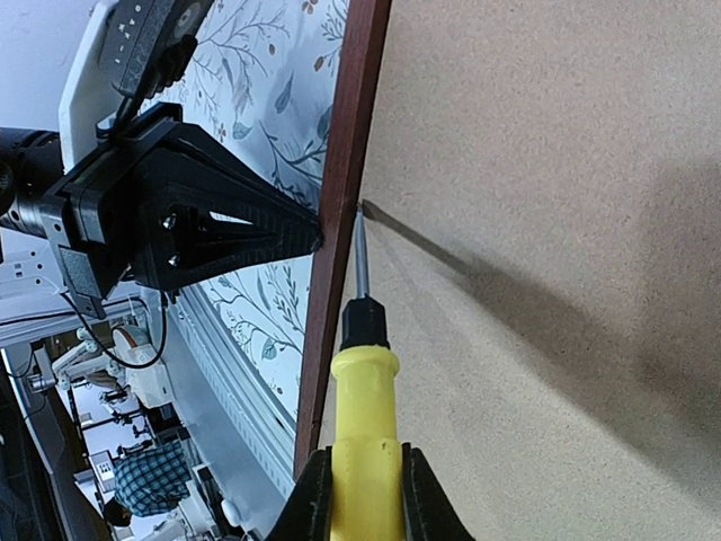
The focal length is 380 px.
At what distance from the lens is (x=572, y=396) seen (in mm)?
98

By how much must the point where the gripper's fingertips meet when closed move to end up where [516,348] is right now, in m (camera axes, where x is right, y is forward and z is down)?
(0.046, 0.018, -0.027)

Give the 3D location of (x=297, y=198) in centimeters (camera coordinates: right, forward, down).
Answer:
(-3.4, 20.1, -3.7)

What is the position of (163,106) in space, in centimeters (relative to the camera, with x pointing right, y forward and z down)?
(-10.2, 16.7, -8.3)

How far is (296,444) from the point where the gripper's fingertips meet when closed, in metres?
0.164

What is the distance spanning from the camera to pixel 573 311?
0.095 metres

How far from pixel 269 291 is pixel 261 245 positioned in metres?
0.089

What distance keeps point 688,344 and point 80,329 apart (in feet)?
4.714

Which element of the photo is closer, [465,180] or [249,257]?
[465,180]

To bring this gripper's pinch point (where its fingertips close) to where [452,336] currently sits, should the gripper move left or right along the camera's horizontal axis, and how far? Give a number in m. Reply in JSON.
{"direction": "right", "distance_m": 0.030}

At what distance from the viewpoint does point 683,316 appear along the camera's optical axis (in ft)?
0.232

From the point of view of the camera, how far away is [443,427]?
0.465 ft

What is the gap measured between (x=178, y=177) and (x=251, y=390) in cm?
24.0

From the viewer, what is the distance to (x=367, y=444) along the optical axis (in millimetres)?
80

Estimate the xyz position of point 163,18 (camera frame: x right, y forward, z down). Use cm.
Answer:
(-6.2, 9.1, -7.8)

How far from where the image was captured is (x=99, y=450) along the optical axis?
3021 mm

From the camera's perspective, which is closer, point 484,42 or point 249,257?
point 484,42

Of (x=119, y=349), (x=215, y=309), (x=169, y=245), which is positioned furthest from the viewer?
(x=119, y=349)

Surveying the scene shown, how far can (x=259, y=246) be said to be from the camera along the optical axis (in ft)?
0.538

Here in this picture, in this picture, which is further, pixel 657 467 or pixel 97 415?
pixel 97 415

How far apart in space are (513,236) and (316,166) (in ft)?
0.360

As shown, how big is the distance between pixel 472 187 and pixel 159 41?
11.2 cm

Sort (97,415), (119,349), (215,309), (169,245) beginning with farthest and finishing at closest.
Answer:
(97,415) > (119,349) > (215,309) > (169,245)

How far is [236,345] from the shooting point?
1.081 feet

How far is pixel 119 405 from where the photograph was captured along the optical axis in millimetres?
3397

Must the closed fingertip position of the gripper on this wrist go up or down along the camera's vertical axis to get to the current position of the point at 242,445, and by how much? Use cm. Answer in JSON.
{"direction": "down", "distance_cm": 15.2}

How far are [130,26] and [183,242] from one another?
9.3 centimetres
